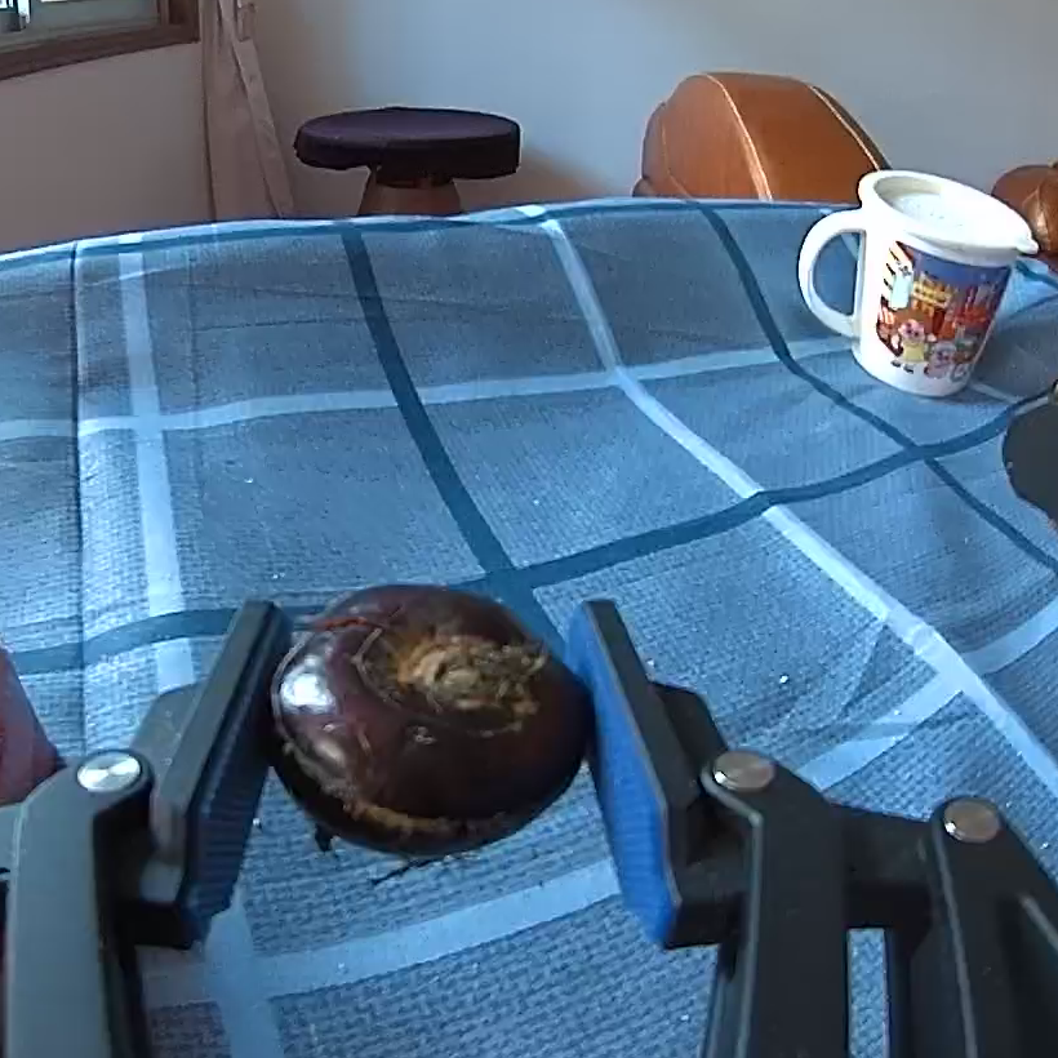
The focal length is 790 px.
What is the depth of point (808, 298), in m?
0.382
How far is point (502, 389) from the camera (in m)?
0.333
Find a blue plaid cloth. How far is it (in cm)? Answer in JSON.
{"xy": [101, 443], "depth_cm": 28.0}
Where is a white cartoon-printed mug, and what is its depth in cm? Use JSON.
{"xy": [947, 245], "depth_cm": 30.3}
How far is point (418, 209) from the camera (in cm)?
202.7
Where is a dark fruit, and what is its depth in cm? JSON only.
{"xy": [431, 729], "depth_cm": 8.8}
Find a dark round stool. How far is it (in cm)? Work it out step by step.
Pixel: (417, 152)
Opposite edges: (301, 162), (518, 159)
Size in the image = sqrt((518 - 301)^2 + (162 - 159)^2) = 217 px
Real size: about 55.8 cm
Depth = focal length * real size / size in the image = 790 * 55.8 / 217 = 203.1 cm
